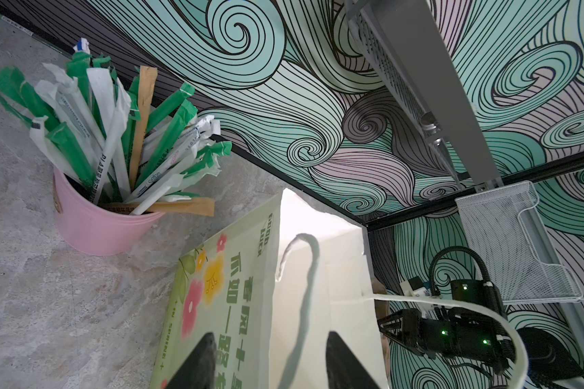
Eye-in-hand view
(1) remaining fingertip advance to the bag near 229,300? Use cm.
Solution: 8.3 centimetres
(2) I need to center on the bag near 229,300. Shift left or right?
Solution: Left
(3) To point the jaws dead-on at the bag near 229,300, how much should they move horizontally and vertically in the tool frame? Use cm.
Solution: Left 3.7 centimetres, down 6.9 centimetres
